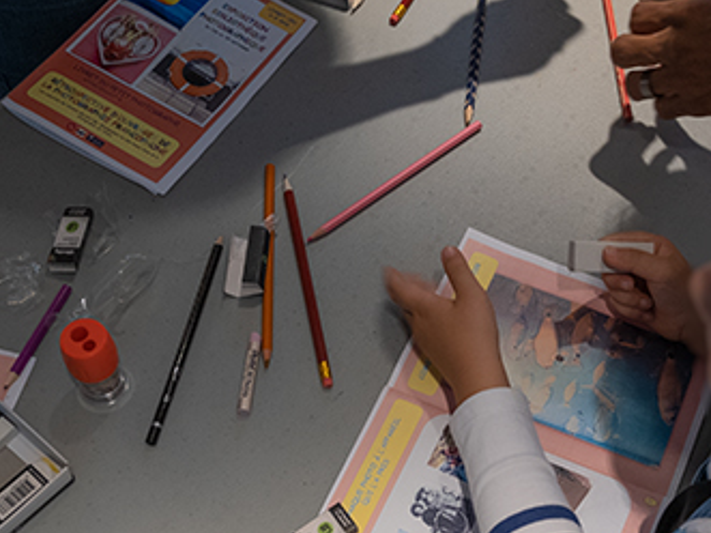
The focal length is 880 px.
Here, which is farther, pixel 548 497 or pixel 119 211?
pixel 119 211

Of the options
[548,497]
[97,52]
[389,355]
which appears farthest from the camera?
[97,52]

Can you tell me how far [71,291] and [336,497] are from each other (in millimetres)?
338

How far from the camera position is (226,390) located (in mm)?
836

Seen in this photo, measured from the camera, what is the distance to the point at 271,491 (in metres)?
0.78

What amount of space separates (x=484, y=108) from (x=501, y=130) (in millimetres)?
35

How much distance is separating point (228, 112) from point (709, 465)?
2.04 feet

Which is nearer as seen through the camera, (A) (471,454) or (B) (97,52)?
(A) (471,454)

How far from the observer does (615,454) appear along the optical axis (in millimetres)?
780

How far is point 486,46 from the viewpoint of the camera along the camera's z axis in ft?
3.45

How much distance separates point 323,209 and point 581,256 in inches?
10.7

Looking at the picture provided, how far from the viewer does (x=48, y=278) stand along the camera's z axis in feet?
2.99

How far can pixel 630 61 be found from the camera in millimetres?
963

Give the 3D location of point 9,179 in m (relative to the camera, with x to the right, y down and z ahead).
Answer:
(-0.35, -0.09, 0.98)

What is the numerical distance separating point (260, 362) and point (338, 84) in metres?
0.35

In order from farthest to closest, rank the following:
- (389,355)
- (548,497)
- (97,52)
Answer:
(97,52)
(389,355)
(548,497)

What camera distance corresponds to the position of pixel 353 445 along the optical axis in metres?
0.80

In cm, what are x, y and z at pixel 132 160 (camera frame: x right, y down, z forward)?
(-23, -11, 97)

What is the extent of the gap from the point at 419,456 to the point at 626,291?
26 centimetres

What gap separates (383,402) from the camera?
2.69 feet

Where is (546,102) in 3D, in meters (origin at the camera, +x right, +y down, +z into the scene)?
(0.22, -0.19, 1.00)

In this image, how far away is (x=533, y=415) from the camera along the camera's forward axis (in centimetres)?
80

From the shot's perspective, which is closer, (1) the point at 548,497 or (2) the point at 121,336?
(1) the point at 548,497
